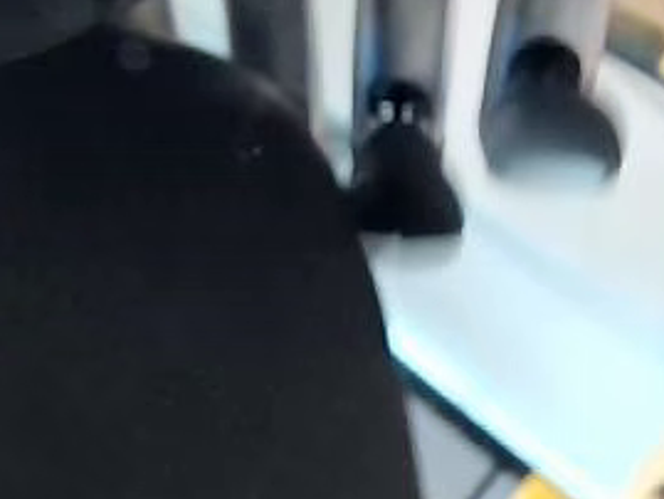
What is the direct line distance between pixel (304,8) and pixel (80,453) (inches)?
3 in
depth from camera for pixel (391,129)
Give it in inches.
5 in
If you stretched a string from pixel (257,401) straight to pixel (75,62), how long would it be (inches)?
2 in
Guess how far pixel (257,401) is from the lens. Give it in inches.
4 in
